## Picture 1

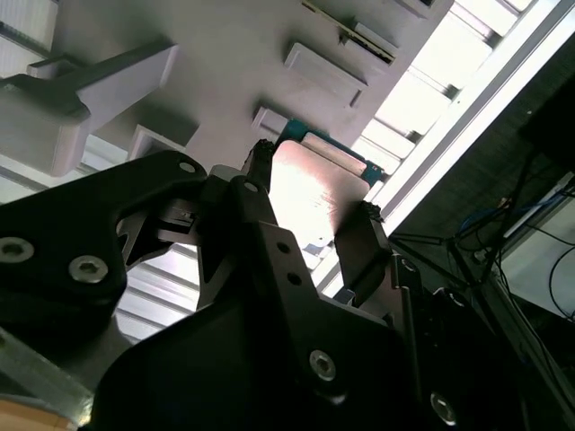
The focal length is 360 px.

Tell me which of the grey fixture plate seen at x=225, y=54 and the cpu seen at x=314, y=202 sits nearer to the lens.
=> cpu
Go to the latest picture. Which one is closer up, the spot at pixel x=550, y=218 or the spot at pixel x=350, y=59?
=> spot at pixel x=350, y=59
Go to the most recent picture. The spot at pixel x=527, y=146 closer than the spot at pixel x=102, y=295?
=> No.
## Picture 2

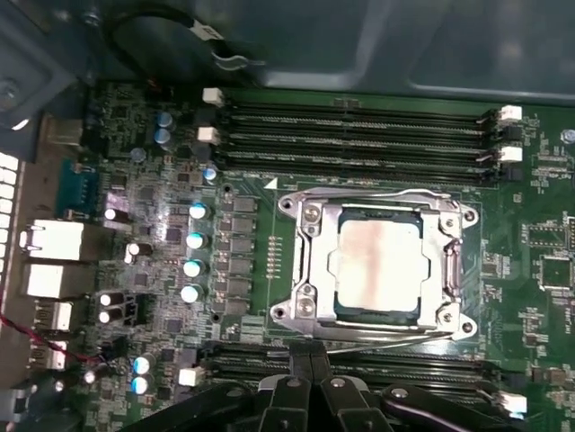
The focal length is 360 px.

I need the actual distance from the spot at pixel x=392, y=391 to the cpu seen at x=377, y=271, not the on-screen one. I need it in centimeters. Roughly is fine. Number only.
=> 7
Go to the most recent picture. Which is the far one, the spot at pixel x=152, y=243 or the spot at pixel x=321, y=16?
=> spot at pixel x=152, y=243
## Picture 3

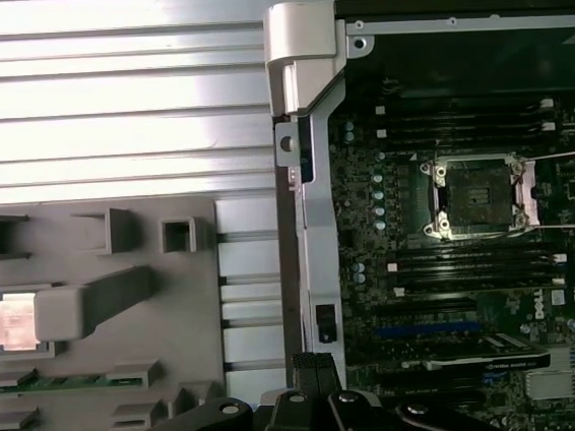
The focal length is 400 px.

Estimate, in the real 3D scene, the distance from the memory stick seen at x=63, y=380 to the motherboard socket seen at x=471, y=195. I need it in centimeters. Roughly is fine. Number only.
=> 40
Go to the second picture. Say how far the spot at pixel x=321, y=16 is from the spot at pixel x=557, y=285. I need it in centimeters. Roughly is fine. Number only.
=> 17
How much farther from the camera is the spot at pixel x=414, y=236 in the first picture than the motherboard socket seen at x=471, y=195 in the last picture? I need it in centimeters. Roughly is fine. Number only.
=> 92
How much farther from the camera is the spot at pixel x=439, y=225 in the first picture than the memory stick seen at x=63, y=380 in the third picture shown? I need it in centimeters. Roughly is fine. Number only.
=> 96
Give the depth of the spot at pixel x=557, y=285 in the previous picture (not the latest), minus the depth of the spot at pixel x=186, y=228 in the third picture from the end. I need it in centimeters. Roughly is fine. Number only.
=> 7
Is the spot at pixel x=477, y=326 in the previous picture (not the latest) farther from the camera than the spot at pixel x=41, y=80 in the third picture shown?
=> No.
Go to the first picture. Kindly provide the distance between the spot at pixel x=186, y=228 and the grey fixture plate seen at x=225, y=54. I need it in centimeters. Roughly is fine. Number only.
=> 17
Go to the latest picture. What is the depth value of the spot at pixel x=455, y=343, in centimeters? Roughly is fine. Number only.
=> 31
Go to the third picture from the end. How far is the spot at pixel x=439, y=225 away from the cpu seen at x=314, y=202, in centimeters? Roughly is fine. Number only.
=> 129
